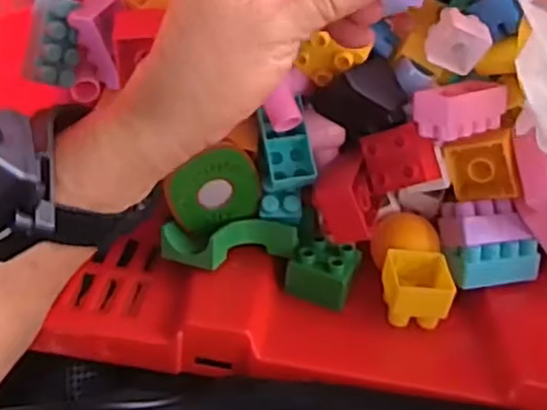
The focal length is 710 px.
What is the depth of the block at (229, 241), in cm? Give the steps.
Opposite edges: (160, 247), (299, 242)
True span ≈ 7.4 cm
Apparent span = √((299 − 160)² + (247 − 242)²) = 139 px
Depth = focal length × true span / apparent span = 710 × 7.4 / 139 = 37.8 cm
